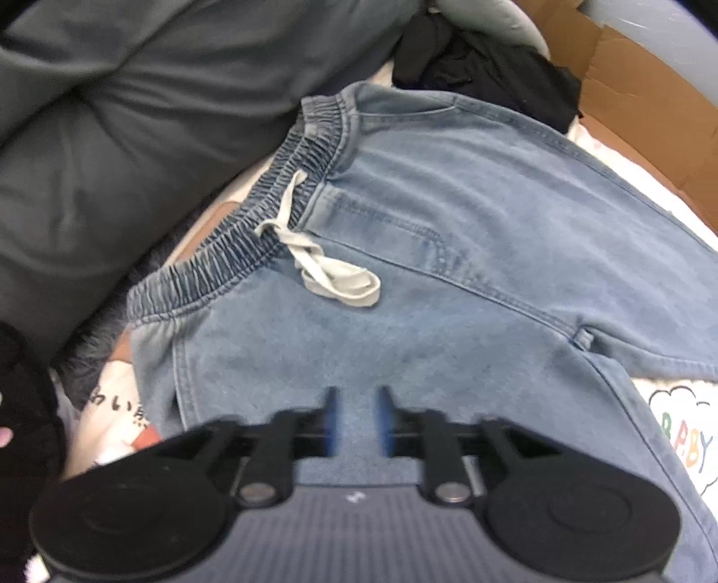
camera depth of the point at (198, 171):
275 millimetres
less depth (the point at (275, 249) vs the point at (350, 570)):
The point at (350, 570)
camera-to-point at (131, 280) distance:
286 millimetres
